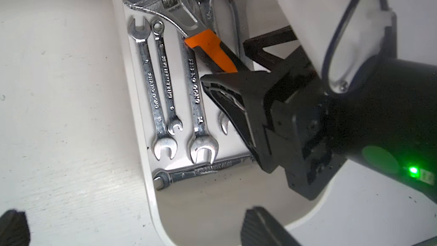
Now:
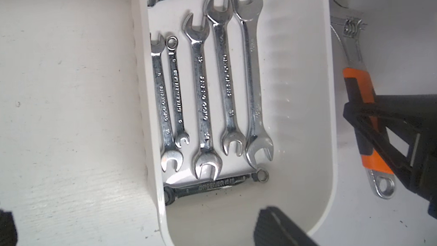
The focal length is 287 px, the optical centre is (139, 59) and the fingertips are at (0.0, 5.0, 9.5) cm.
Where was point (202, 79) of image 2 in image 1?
[191, 62]
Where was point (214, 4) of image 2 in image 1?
out of view
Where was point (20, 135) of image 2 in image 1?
[7, 129]
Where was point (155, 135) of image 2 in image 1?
[143, 125]
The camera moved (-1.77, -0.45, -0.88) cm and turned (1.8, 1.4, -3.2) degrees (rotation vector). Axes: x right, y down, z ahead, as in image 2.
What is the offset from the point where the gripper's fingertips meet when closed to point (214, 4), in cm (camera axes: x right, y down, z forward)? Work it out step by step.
In image 1: out of view, so can't triangulate
Depth ≈ 28.2 cm
Right of the camera ≈ 7.4 cm
Down from the camera ≈ -5.1 cm
Offset = (right, down, depth) - fingertips = (7.4, -5.1, 28.2) - (0.0, 5.0, 9.5) = (7.4, -10.1, 18.7) cm
If I closed now, would that point be between the fingertips? no
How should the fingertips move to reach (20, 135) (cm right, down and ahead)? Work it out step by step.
In image 1: (7, 129)
Lens distortion: small
With the camera's turn undone = (7, 129) rotated by (-1.8, -1.4, 3.2) degrees = (-7, 132)
Shift in x = -7 - 20 = -27 px
Pixels from centre = -7 - 139 = -146 px
Depth = (focal length · move right - pixels from centre · move ahead) / shift = (287 · (-1.77) - (-146) · (-0.88)) / (-27) = (-507.99 - 128.48) / (-27) = -636.47 / (-27) = 23.6 cm
Right of the camera ≈ -9.8 cm
Down from the camera ≈ 5.8 cm
Offset = (right, down, depth) - fingertips = (-9.8, 5.8, 23.6) - (0.0, 5.0, 9.5) = (-9.8, 0.8, 14.1) cm
If I closed now, would that point be between the fingertips? no
